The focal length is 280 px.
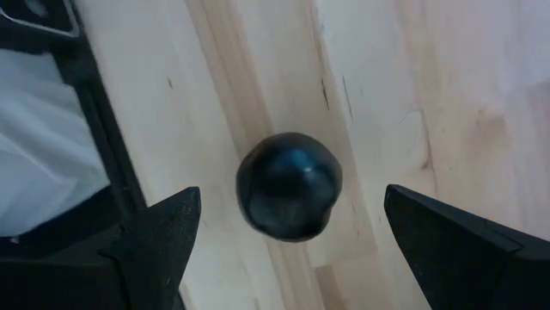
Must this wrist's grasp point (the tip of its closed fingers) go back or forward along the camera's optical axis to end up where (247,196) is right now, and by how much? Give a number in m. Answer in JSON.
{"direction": "forward", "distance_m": 0.030}

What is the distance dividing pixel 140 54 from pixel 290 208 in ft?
0.43

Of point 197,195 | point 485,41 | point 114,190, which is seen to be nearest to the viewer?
point 197,195

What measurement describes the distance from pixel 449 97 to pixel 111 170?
21.8 cm

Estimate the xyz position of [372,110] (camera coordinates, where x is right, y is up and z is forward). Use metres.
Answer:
(0.059, 0.026, 0.167)

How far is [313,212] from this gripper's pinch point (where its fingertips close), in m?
0.03

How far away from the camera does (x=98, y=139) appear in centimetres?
18.4

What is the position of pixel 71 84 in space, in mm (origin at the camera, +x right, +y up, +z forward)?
(-130, 44, 178)

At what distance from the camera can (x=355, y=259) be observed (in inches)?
7.20

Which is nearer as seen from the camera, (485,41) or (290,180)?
(290,180)

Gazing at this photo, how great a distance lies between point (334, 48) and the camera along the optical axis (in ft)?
0.54

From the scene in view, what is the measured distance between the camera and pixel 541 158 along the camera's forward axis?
0.16 meters

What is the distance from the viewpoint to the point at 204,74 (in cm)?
17.1

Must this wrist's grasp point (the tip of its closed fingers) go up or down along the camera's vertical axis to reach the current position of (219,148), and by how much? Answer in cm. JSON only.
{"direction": "up", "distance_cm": 2.2}

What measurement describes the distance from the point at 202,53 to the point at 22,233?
178 millimetres

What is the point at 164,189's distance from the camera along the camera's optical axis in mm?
186

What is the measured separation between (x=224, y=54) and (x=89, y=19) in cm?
8.7

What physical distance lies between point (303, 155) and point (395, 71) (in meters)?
0.08

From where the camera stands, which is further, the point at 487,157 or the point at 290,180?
the point at 487,157

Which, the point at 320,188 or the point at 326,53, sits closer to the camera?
the point at 320,188

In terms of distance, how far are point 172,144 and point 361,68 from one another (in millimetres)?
126

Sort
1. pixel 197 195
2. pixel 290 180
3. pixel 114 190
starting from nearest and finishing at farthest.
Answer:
pixel 197 195 < pixel 290 180 < pixel 114 190

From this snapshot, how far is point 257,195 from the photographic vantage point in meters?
0.14

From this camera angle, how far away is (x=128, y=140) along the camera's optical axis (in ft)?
0.60

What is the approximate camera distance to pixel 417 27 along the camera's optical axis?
0.16 m

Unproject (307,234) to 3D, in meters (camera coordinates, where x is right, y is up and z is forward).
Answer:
(0.017, -0.040, 0.138)

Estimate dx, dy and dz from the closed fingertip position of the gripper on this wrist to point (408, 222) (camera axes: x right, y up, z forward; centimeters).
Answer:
(3.7, -0.6, -1.2)
